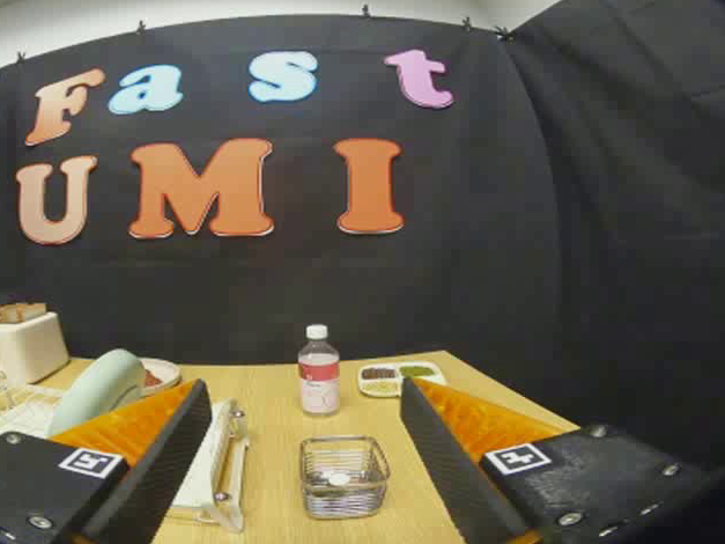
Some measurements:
Give me the range from the camera to the surface at <253, 433>.
47.8 centimetres

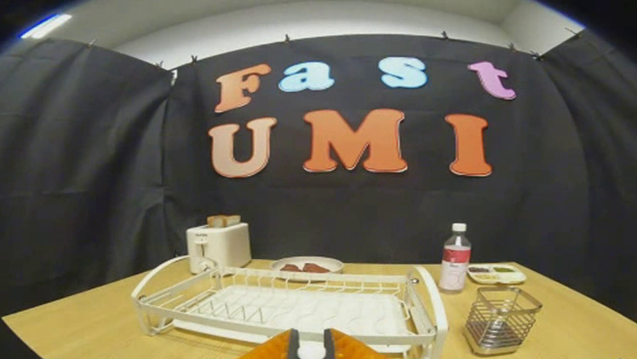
Give me the range from the camera to the white toaster at <217, 245>.
66.7 centimetres

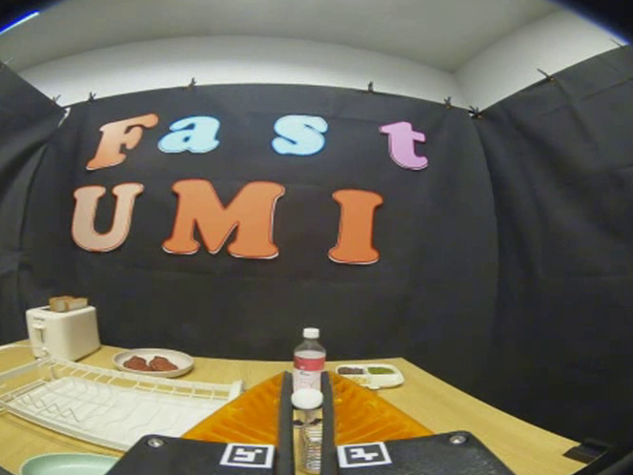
Give me the range from the camera to the small tray at <370, 374>.
67.4 centimetres

